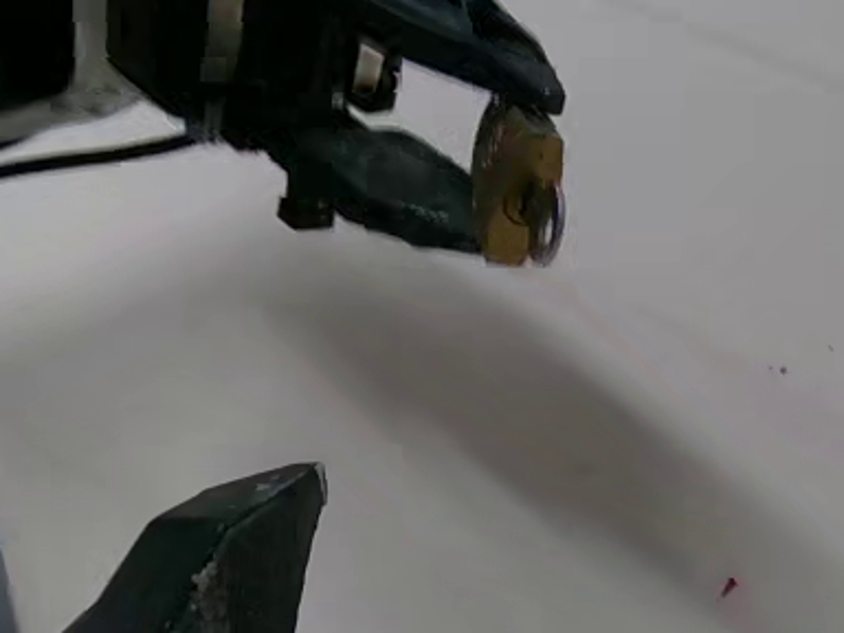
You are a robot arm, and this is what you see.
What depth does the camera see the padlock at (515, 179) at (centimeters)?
15.5 cm
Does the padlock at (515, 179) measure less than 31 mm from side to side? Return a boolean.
true
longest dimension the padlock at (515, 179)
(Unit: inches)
1.1 in
